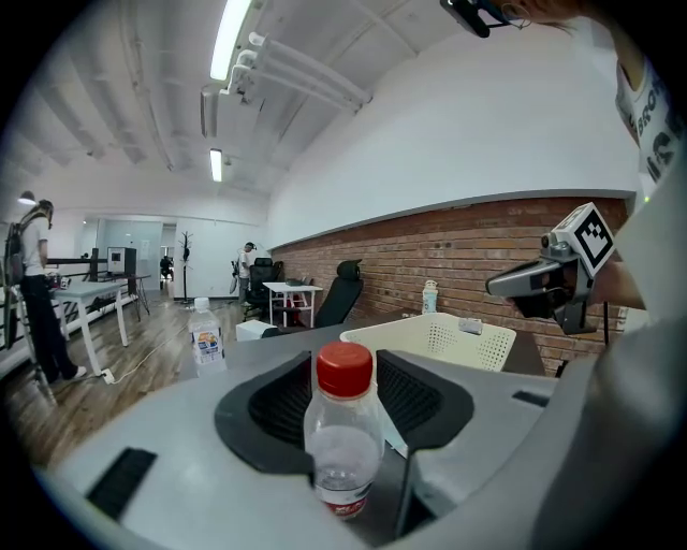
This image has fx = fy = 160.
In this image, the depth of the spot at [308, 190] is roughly 7.3 feet.
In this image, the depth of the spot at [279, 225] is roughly 11.0 feet.
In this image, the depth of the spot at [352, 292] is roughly 3.9 feet.
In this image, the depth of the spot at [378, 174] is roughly 3.9 feet.
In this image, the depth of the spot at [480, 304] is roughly 2.5 feet.
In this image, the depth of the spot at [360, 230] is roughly 5.1 feet.
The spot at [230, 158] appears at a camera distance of 7.8 feet.
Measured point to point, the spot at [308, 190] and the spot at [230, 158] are 6.5 feet apart.
